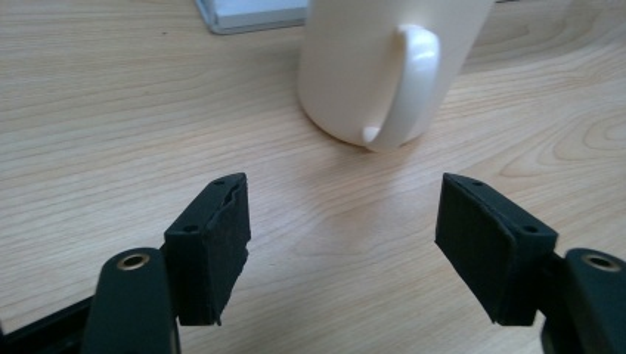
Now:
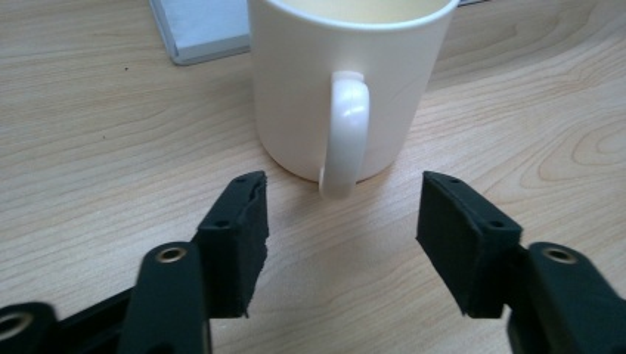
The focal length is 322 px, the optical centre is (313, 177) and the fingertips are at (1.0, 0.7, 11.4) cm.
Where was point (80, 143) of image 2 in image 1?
[123, 96]
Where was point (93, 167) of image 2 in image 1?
[137, 118]
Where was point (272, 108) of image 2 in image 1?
[325, 66]
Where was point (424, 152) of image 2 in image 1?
[450, 127]
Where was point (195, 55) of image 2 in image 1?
[236, 24]
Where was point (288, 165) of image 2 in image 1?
[328, 128]
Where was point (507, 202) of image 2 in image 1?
[527, 175]
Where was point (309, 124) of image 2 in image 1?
[361, 81]
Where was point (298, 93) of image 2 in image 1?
[359, 48]
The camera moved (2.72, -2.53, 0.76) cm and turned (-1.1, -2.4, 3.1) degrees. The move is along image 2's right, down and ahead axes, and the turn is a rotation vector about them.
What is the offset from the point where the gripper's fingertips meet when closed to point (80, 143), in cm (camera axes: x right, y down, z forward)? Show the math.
Match in image 1: (123, 96)
Lens distortion: small
Without the rotation = (123, 96) rotated by (1.1, 2.4, -3.1) degrees = (136, 101)
Disparity in x = 136 − 80 = 56 px
Pixels from centre = 136 − 313 = -177 px
Depth = (focal length × move right − pixels from centre × move ahead) ÷ disparity = (322 × 2.72 − (-177) × 0.76) ÷ 56 = (875.84 − (-134.52)) ÷ 56 = 1010.36 ÷ 56 = 18.0 cm
Right of the camera ≈ -13.2 cm
Down from the camera ≈ -1.9 cm
Offset = (right, down, depth) − fingertips = (-13.2, -1.9, 18.0) − (1.0, 0.7, 11.4) = (-14.2, -2.6, 6.6) cm
Between the fingers? no
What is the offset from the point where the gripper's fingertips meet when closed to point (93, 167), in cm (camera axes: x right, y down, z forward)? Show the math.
Match in image 1: (137, 118)
Lens distortion: small
Without the rotation = (137, 118) rotated by (1.1, 2.4, -3.1) degrees = (151, 122)
Disparity in x = 151 − 93 = 58 px
Pixels from centre = 151 − 313 = -162 px
Depth = (focal length × move right − pixels from centre × move ahead) ÷ disparity = (322 × 2.72 − (-162) × 0.76) ÷ 58 = (875.84 − (-123.12)) ÷ 58 = 998.96 ÷ 58 = 17.2 cm
Right of the camera ≈ -11.9 cm
Down from the camera ≈ -0.5 cm
Offset = (right, down, depth) − fingertips = (-11.9, -0.5, 17.2) − (1.0, 0.7, 11.4) = (-12.9, -1.2, 5.8) cm
Between the fingers? no
